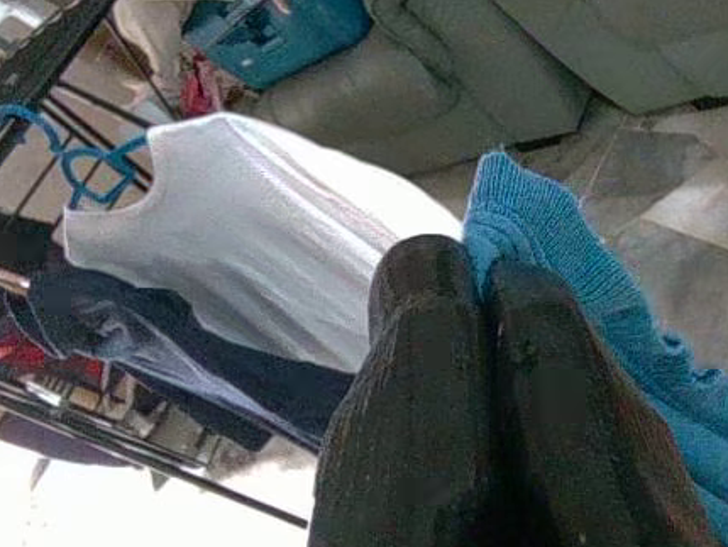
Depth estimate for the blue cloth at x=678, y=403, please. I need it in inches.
4.5 inches

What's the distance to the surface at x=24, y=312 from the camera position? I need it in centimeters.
71.7 centimeters

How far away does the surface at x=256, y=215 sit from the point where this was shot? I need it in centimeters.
72.0 centimeters

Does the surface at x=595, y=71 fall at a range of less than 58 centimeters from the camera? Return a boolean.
false

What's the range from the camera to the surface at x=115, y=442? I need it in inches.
51.5 inches

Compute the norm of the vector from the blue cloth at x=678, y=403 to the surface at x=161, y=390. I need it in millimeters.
716 millimeters

